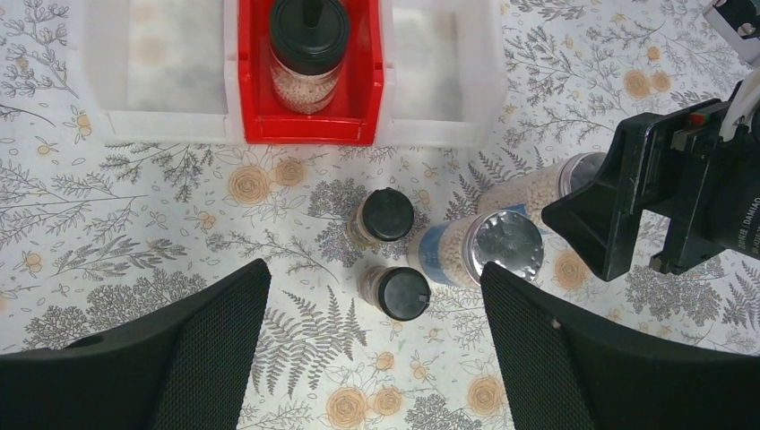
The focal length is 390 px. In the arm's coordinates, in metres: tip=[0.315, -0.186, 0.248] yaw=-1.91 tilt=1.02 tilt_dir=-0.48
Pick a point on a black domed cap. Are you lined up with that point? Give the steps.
Black domed cap: at (309, 26)
Spot straight below the gripper: (324, 267)
Gap right in the image ~ -0.024 m
Gap up in the image ~ 0.180 m
Image right, in the arm's axes = (cos(yaw), sin(yaw)) = (cos(-1.91), sin(-1.91)) = (-0.333, -0.943)
Image up, in the arm's axes = (-sin(yaw), cos(yaw)) = (0.943, -0.333)
Move = gap right * image right + gap up * image up = -0.024 * (-0.333, -0.943) + 0.180 * (0.943, -0.333) = (0.178, -0.037) m
Target = tip + move = (0.315, -0.186) + (0.178, -0.037) = (0.493, -0.223) m
Distance to move = sqrt(0.178**2 + (-0.037)**2) = 0.182 m
Lined up (within 0.02 m)? 0.182 >= 0.02, so no
